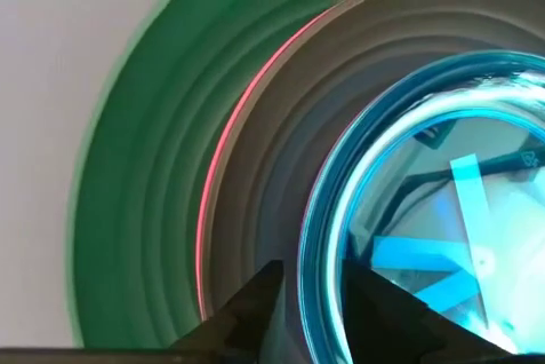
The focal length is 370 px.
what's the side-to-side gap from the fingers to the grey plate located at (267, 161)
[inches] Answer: Left: 0.5 inches.
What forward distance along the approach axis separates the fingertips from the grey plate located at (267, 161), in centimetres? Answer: About 2.4 centimetres.
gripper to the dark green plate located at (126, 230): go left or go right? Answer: Left.
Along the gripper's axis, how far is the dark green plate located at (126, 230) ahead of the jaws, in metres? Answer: About 0.013 metres.
